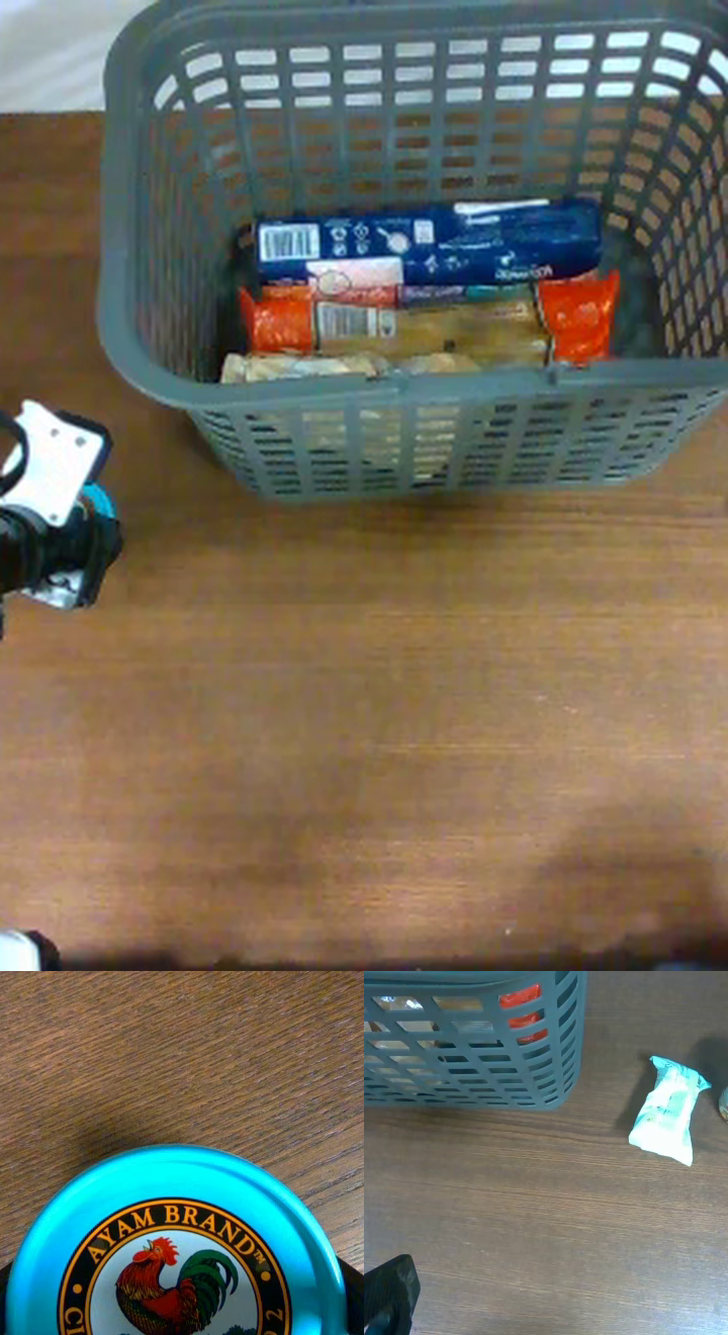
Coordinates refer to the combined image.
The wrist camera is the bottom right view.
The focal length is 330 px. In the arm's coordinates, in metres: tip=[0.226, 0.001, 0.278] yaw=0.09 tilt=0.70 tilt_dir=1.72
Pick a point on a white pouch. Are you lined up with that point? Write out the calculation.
White pouch: at (667, 1123)
Going straight down, the gripper lands at: (593, 1251)
Error right in the image ≈ 0.084 m
Error up in the image ≈ 0.139 m
Image right, in the arm's axes = (cos(yaw), sin(yaw)) = (cos(0.09), sin(0.09)) = (0.996, 0.090)
Image up, in the arm's axes = (-sin(yaw), cos(yaw)) = (-0.090, 0.996)
Move = error right · image right + error up · image up = 0.084 · (0.996, 0.090) + 0.139 · (-0.090, 0.996) = (0.071, 0.146) m
Goal = tip + move = (0.226, 0.001) + (0.071, 0.146) = (0.297, 0.147) m
Distance to move = √(0.071² + 0.146²) = 0.162 m
Lined up (within 0.02 m)? 0.162 ≥ 0.02, so no
